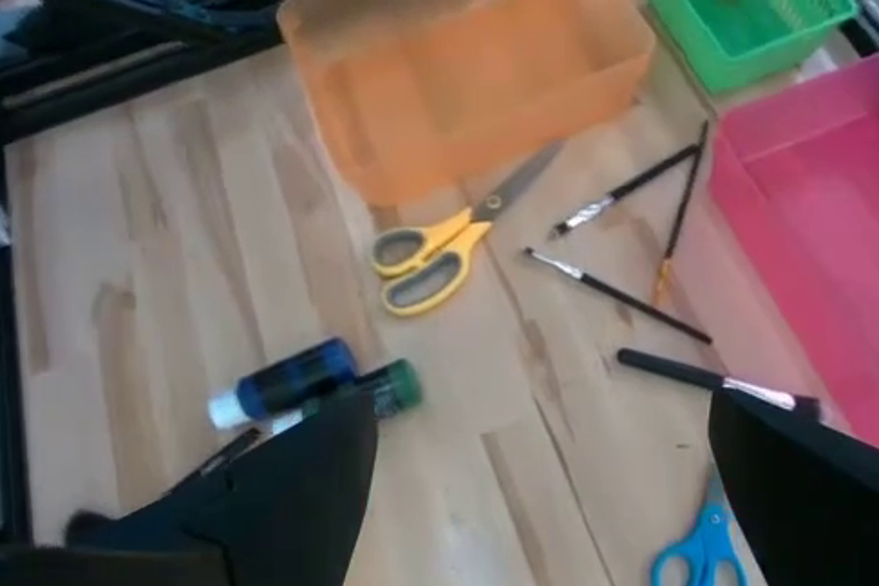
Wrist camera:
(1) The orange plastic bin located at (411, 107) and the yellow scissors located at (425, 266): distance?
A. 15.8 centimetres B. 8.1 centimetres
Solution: A
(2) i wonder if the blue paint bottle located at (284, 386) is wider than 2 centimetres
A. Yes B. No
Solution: A
